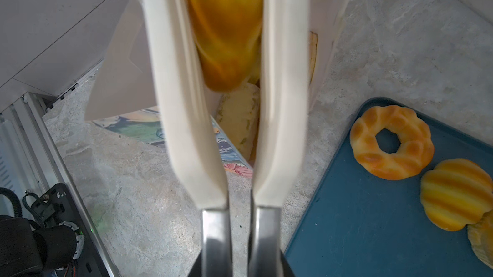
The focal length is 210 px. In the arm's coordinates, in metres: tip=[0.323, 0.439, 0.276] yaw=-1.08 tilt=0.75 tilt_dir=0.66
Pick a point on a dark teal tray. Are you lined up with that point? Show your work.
Dark teal tray: pixel (368, 253)
Spot straight below the gripper: (257, 213)
Offset right in the picture ≈ 0.157 m
Offset up in the picture ≈ -0.050 m
Picture right, in the arm's axes = (cos(yaw), sin(yaw)) = (cos(-1.08), sin(-1.08)) = (0.471, -0.882)
Picture up, in the arm's axes = (-sin(yaw), cos(yaw)) = (0.882, 0.471)
Move = offset right × picture right + offset up × picture up = 0.157 × (0.471, -0.882) + (-0.050) × (0.882, 0.471) = (0.030, -0.162) m
Goal = tip + move = (0.323, 0.439) + (0.030, -0.162) = (0.353, 0.277) m
Distance to move = √(0.030² + (-0.162)²) = 0.165 m
Lined up (within 0.02 m)? 0.165 ≥ 0.02, so no
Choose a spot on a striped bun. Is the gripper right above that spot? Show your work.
Striped bun: pixel (456, 187)
Spot straight below the gripper: (257, 213)
Offset right in the picture ≈ 0.251 m
Offset up in the picture ≈ 0.034 m
Picture right, in the arm's axes = (cos(yaw), sin(yaw)) = (cos(-1.08), sin(-1.08)) = (0.471, -0.882)
Picture up, in the arm's axes = (-sin(yaw), cos(yaw)) = (0.882, 0.471)
Move = offset right × picture right + offset up × picture up = 0.251 × (0.471, -0.882) + 0.034 × (0.882, 0.471) = (0.148, -0.205) m
Goal = tip + move = (0.323, 0.439) + (0.148, -0.205) = (0.471, 0.234) m
Distance to move = √(0.148² + (-0.205)²) = 0.253 m
Lined up (within 0.02 m)? 0.253 ≥ 0.02, so no
